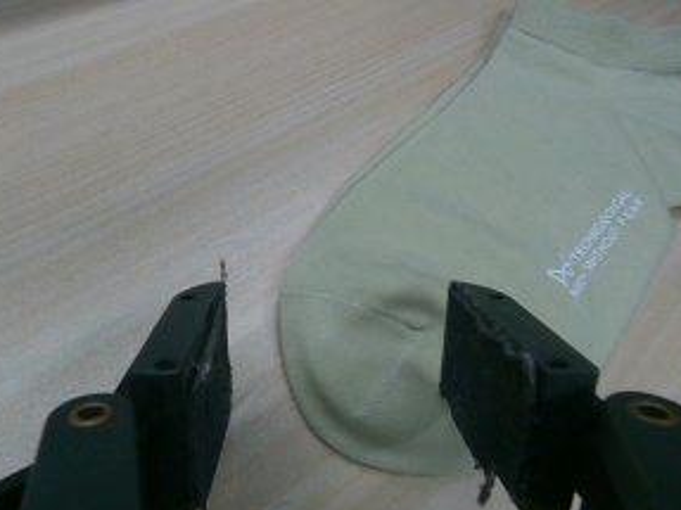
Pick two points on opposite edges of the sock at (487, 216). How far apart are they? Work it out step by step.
True span ≈ 8.4 cm
Edges: (402, 136), (618, 339)
Span in pixels = √((618 - 402)² + (339 - 136)²) = 296 px
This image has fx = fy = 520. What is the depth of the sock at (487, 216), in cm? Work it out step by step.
Depth = focal length × true span / span in pixels = 520 × 8.4 / 296 = 14.8 cm
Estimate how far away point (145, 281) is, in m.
0.122
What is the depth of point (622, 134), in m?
0.179
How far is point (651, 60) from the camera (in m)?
0.197
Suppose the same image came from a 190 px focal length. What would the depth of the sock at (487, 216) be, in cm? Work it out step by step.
Depth = focal length × true span / span in pixels = 190 × 8.4 / 296 = 5.4 cm
